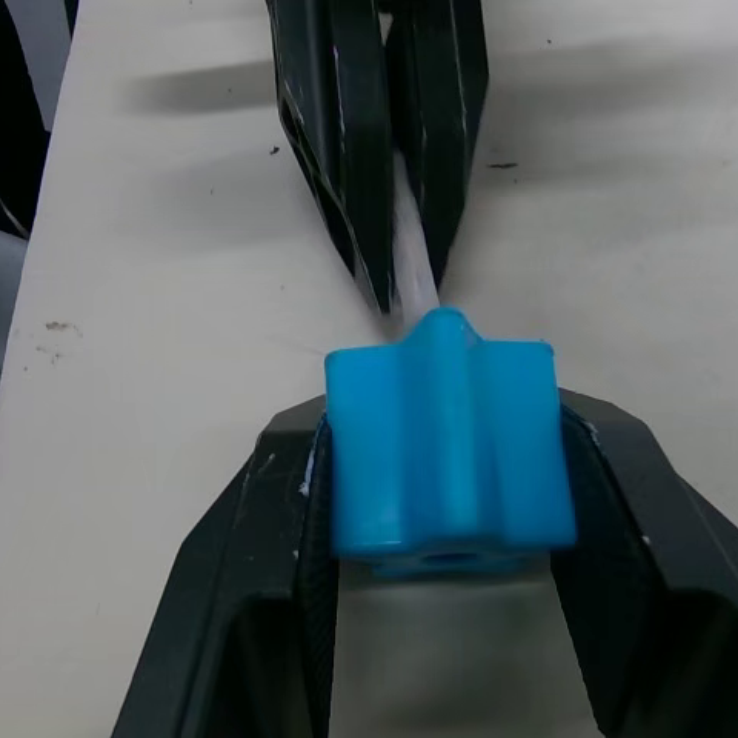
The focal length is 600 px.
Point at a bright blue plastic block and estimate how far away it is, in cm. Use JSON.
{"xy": [451, 483], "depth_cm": 6.9}
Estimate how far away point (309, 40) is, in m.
0.101
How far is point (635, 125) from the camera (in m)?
0.134
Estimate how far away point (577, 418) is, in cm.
7.7
